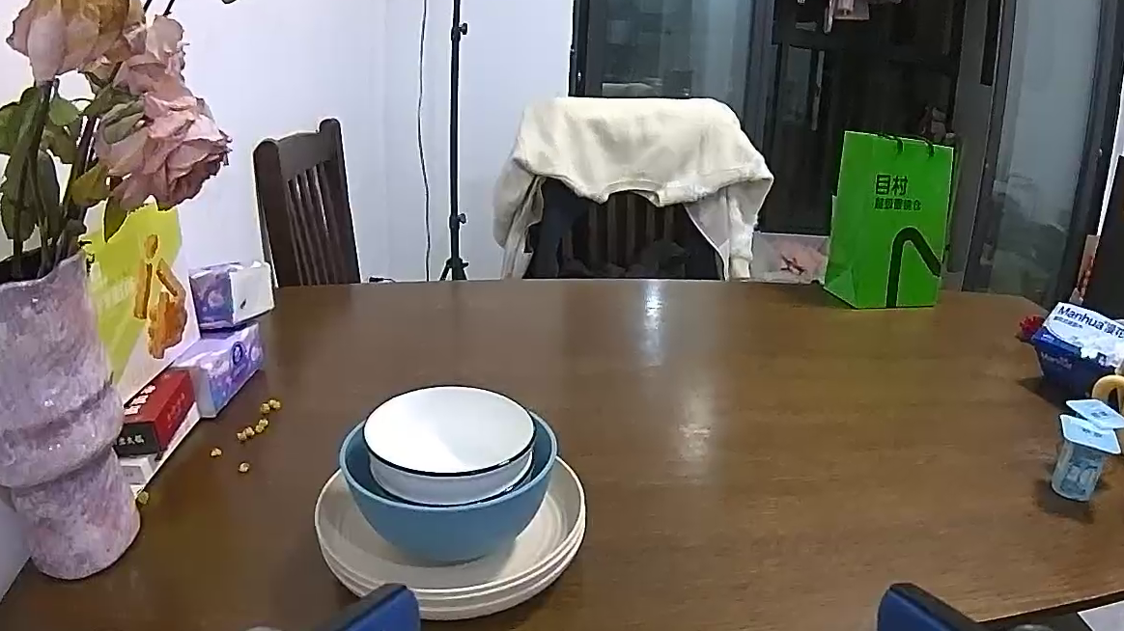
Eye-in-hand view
1. For a 0.3 metres opening, is the white bowl at (448, 446) narrow enough? Return JSON.
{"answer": true}
2. Find the real distance, not the image one, between the blue bowl at (432, 534) and the green paper bag at (893, 180). Answer in metres. Return JSON.
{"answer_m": 0.890}
3. In terms of depth, which comes first from the camera: the green paper bag or the white bowl at (448, 446)? Return JSON.
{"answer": "white bowl"}
